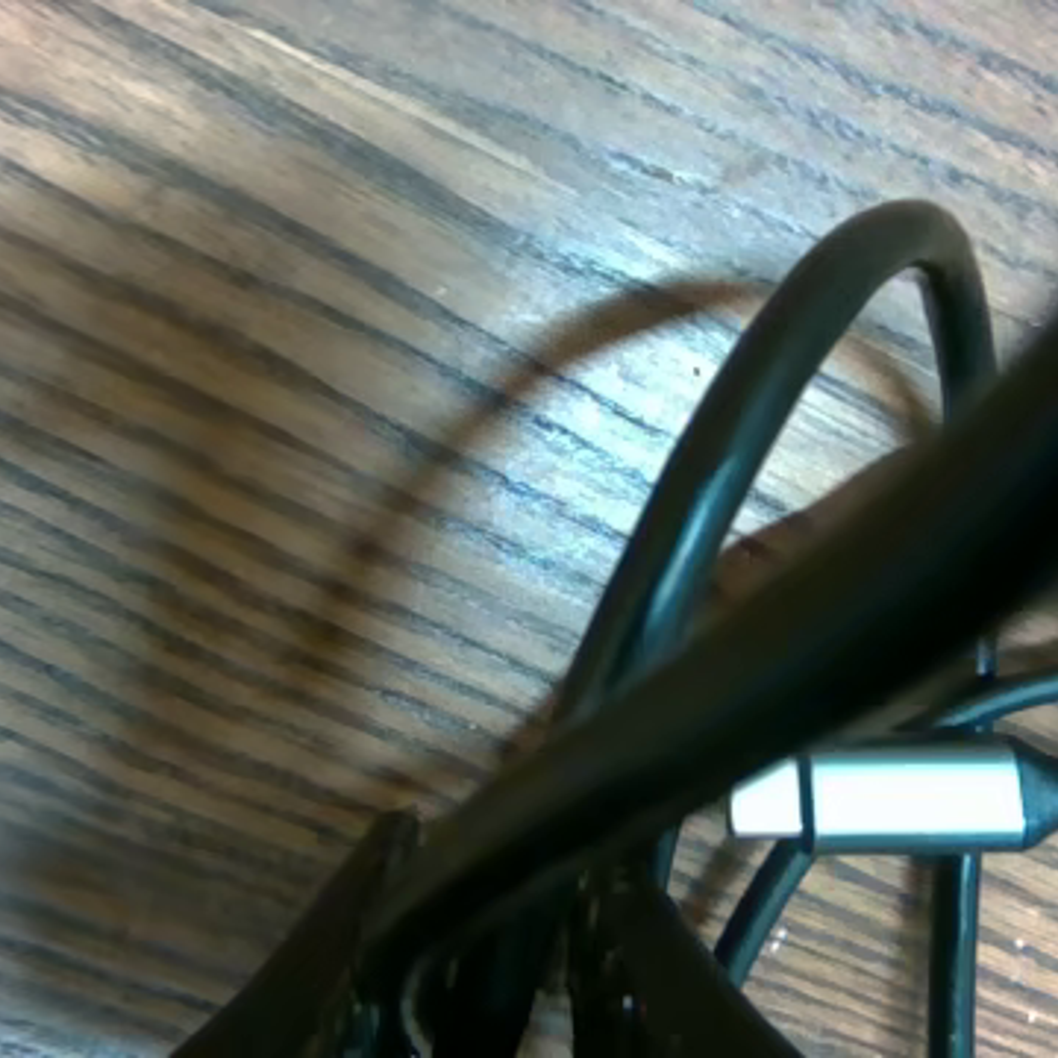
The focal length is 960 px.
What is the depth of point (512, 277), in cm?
9.5
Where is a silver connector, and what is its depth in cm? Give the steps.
Pixel: (906, 797)
Endpoints: (878, 747), (878, 850)
Size in the image = 850 - 747 = 103 px
Physical size ~ 1.1 cm
Distance from the camera = focal length * physical size / size in the image = 960 * 1.1 / 103 = 10.3 cm
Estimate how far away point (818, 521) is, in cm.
10.2
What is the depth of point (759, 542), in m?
0.101
